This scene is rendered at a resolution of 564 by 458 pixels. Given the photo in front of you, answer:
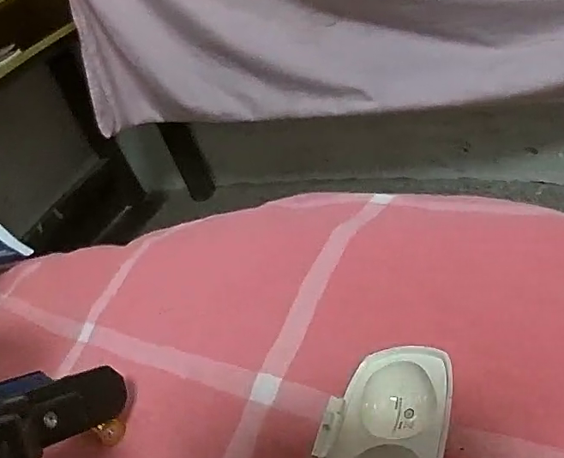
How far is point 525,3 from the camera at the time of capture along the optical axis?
69.3 centimetres

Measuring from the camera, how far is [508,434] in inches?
4.60

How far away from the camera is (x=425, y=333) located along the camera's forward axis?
153 millimetres

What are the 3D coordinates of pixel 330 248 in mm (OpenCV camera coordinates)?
(18, 7, 202)

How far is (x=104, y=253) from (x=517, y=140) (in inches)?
34.09

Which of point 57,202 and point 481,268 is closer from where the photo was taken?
point 481,268

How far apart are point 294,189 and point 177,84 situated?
377 mm

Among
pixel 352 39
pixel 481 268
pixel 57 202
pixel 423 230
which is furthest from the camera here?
pixel 57 202

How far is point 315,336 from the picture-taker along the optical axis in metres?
0.17

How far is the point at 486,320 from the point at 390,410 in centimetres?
5.0

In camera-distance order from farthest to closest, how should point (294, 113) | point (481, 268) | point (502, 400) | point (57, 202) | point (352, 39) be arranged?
point (57, 202)
point (294, 113)
point (352, 39)
point (481, 268)
point (502, 400)

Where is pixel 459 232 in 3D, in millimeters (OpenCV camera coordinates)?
(64, 0, 184)

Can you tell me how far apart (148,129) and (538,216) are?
50.83 inches

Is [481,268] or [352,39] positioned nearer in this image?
[481,268]

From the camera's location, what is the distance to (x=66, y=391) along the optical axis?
15.4 centimetres

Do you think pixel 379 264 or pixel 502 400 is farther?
pixel 379 264

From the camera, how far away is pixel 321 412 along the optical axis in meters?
0.14

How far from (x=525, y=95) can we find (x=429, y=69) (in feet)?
0.53

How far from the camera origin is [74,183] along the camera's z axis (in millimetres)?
1392

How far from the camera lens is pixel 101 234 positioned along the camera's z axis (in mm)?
1422

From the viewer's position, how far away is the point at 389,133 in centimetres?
105.8

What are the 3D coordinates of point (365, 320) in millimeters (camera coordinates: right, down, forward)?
(27, 29, 167)

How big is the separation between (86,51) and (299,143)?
1.688 feet
